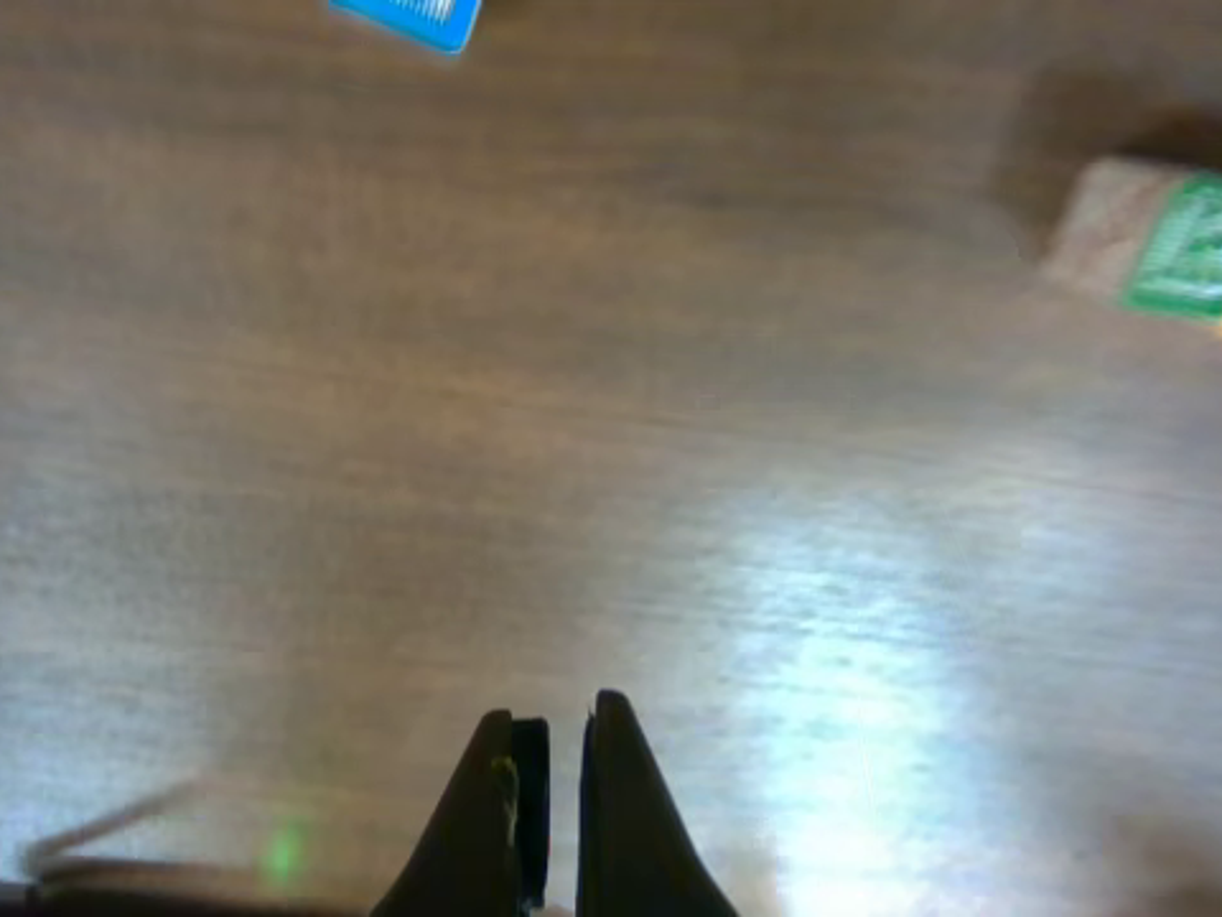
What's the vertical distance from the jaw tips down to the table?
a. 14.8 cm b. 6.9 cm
a

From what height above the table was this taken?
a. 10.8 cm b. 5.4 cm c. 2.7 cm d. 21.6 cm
d

